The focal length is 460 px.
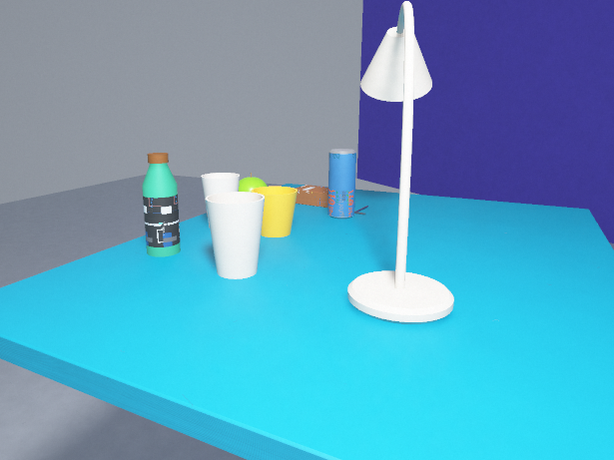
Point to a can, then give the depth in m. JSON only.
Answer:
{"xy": [341, 183], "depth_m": 0.891}

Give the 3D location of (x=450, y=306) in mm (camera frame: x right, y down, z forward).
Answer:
(154, 82, 513)

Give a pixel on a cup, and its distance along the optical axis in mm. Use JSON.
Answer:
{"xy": [278, 210], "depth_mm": 767}

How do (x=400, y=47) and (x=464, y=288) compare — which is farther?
(x=400, y=47)

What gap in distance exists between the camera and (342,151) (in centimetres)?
87.8

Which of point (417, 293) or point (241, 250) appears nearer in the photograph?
point (417, 293)

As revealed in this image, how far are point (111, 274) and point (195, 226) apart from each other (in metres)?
0.257

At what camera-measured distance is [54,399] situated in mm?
1668

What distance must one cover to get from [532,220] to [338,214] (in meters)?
0.374

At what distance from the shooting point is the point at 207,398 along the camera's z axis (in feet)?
1.205

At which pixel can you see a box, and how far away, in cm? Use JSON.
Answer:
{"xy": [312, 196], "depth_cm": 101.7}

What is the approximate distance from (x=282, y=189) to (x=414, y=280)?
1.122 feet

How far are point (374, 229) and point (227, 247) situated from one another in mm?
345

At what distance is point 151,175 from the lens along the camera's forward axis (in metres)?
0.656

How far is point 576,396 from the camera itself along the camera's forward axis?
38.9 cm

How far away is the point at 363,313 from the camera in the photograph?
0.519 meters

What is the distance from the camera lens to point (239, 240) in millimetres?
586

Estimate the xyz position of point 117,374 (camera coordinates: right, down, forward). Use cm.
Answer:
(-16.4, 12.5, 39.3)

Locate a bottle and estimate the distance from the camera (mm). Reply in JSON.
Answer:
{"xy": [161, 208], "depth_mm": 663}

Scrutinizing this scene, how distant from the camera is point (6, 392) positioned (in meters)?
1.695
